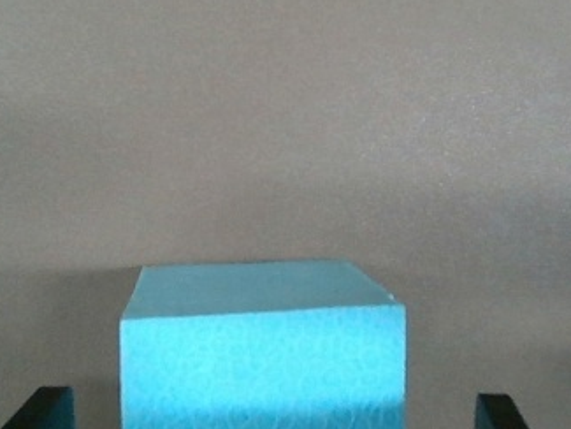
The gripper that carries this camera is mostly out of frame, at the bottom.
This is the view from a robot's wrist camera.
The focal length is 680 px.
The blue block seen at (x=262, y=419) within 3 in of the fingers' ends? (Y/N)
Y
